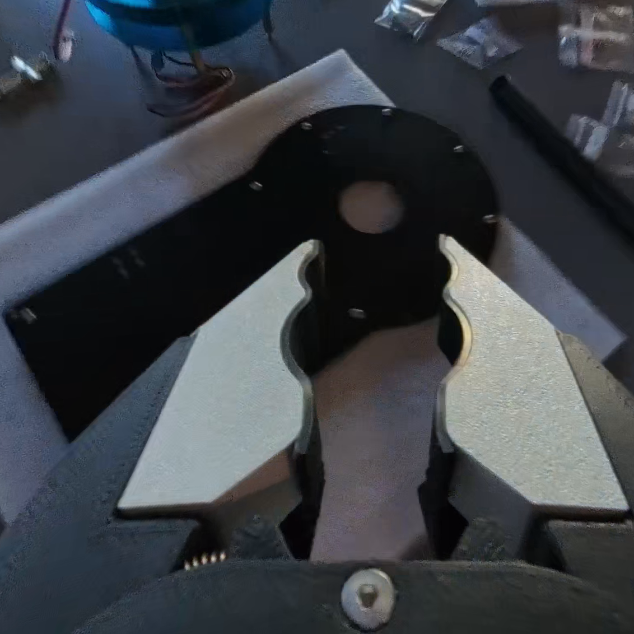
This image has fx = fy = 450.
nearer of the point at <320, 312> and the point at <234, 127> ... point at <320, 312>
sensor-to-point at <607, 282> distance (inches) ... 10.2
shallower of the point at <528, 380> and the point at <39, 481> ... point at <528, 380>
closest to lens, the point at <219, 513> or the point at <166, 40> ... point at <219, 513>
